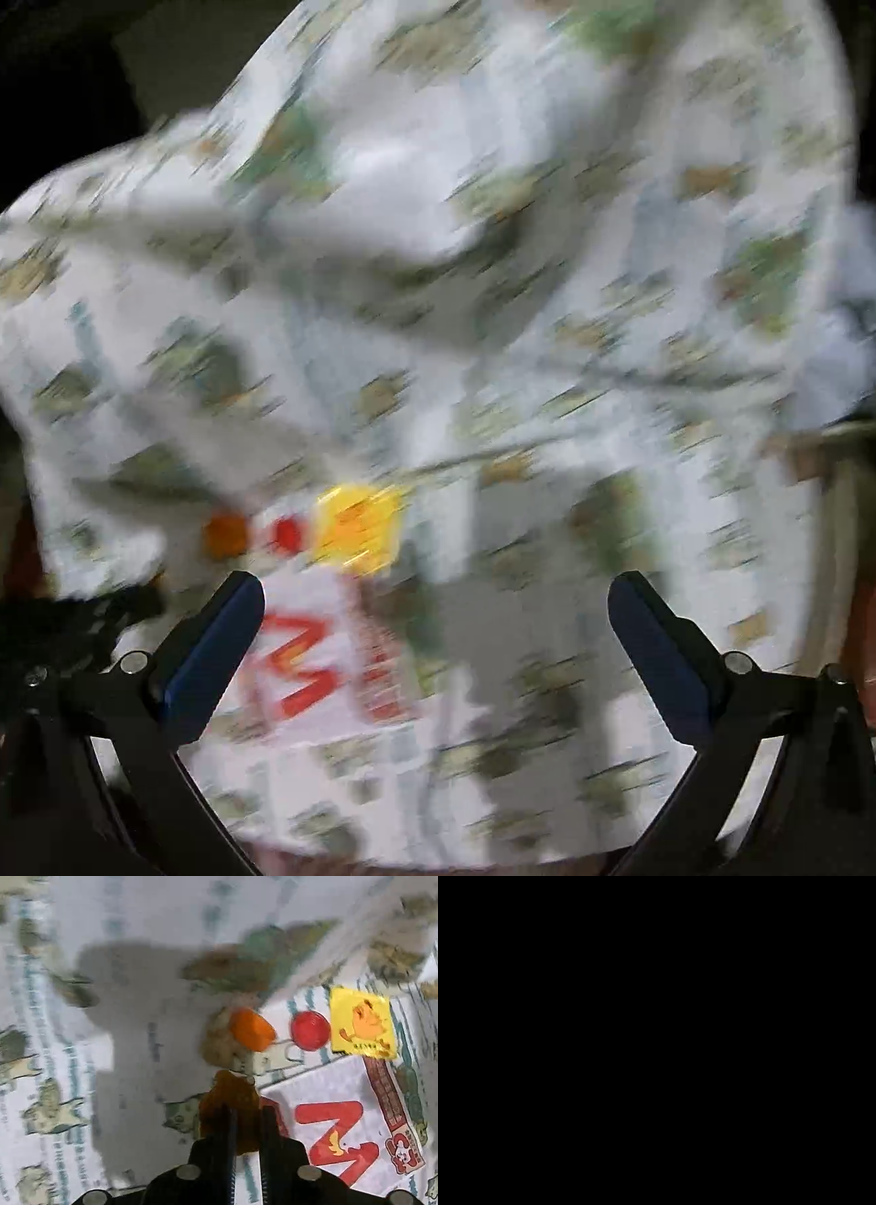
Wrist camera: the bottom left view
The physical length of the orange cap located at (252, 1030) comes to roughly 3 cm.
From the lens, the orange cap located at (252, 1030) is about 20 cm away.
The red cap located at (309, 1030) appears at a camera distance of 22 cm.
The depth at the yellow chick sachet located at (363, 1023) is 23 cm.
